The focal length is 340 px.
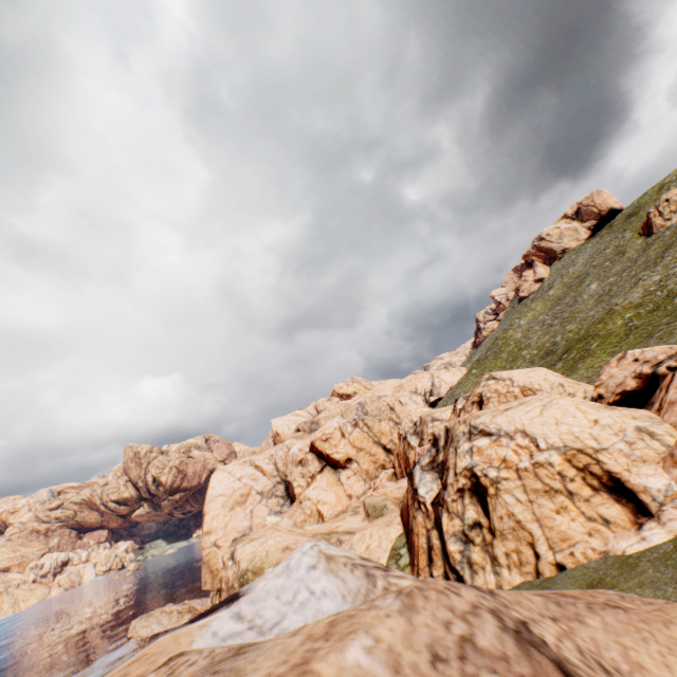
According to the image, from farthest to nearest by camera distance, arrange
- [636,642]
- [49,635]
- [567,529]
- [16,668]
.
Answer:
[49,635] > [16,668] > [567,529] > [636,642]

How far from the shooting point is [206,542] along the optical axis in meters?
64.2

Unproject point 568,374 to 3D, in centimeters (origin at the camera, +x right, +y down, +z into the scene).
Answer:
(2636, 418, 3878)

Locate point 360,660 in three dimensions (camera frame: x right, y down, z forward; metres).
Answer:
(0.20, 2.91, 3.05)

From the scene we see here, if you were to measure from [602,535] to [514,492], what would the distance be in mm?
3056

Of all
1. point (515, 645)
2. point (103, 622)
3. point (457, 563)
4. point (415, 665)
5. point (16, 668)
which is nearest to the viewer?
point (415, 665)

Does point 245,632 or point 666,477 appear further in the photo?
point 666,477

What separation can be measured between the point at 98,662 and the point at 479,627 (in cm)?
6078

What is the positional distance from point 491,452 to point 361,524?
2372 cm

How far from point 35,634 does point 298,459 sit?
6458 centimetres

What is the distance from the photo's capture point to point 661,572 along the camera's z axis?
29.6 ft

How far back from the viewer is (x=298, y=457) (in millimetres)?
68750

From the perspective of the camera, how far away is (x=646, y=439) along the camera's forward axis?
40.3ft

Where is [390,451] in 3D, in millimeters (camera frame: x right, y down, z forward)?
(10296, 22153, 66562)

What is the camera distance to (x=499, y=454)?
1517 centimetres

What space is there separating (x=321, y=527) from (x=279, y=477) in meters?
40.7

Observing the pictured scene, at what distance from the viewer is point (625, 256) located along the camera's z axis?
218 ft

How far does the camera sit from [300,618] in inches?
234

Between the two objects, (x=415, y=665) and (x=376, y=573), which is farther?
(x=376, y=573)

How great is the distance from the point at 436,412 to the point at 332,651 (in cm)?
4730

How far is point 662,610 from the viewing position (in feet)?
16.9

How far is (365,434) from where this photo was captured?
67.5 metres

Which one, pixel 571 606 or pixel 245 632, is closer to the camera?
pixel 571 606
